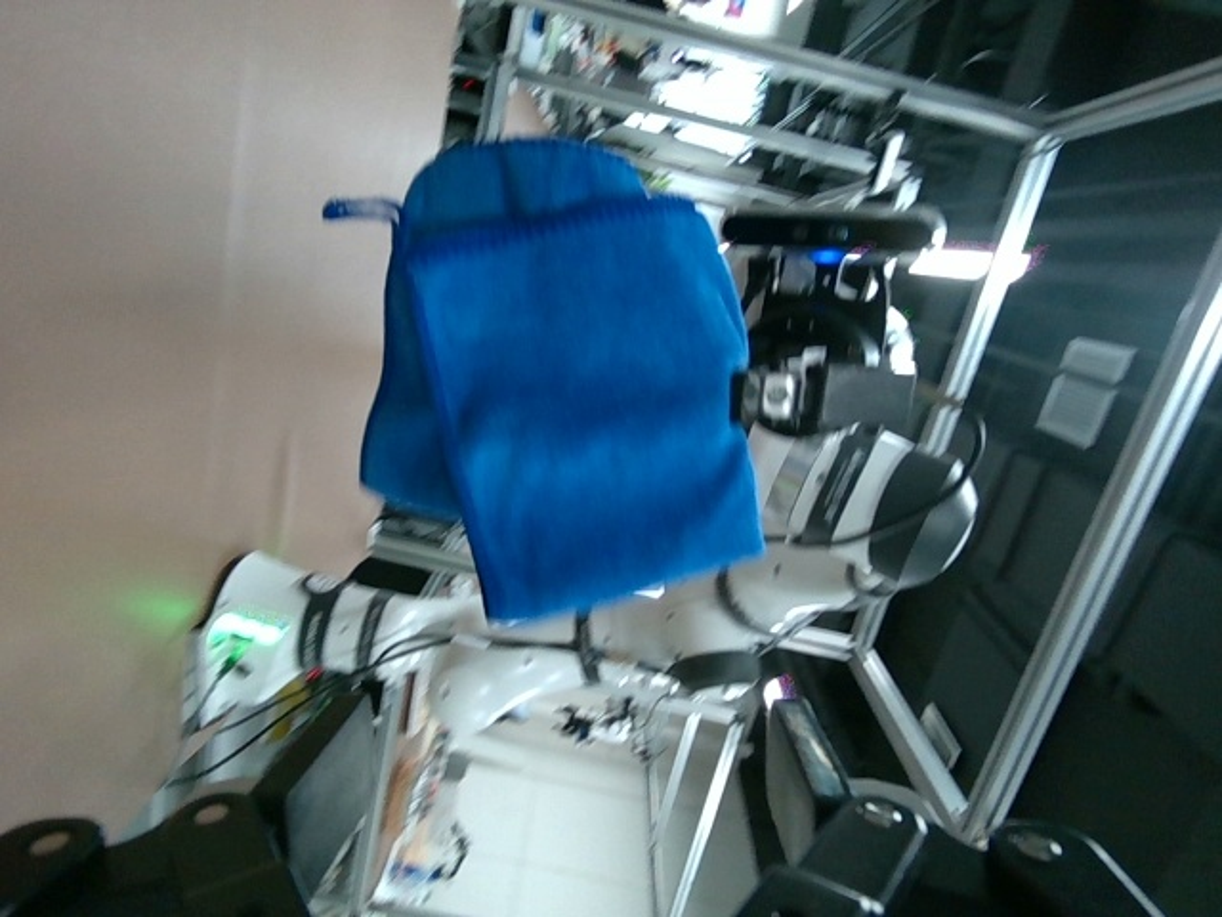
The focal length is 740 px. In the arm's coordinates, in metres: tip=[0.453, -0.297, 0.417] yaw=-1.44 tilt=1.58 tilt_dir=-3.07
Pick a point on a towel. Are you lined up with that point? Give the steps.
Towel: pixel (564, 383)
Going straight down, the gripper lands: left of the picture
Gap right in the picture ≈ 0.073 m
Gap up in the picture ≈ -0.102 m
Picture right, in the arm's axes = (cos(yaw), sin(yaw)) = (cos(-1.44), sin(-1.44)) = (0.130, -0.991)
Picture up, in the arm's axes = (-sin(yaw), cos(yaw)) = (0.991, 0.130)
Move = gap right · picture right + gap up · picture up = 0.073 · (0.130, -0.991) + (-0.102) · (0.991, 0.130) = (-0.092, -0.086) m
New position = tip + move = (0.453, -0.297) + (-0.092, -0.086) = (0.361, -0.383) m
Distance to move = √((-0.092)² + (-0.086)²) = 0.126 m
Lined up (within 0.02 m)? 0.126 ≥ 0.02, so no
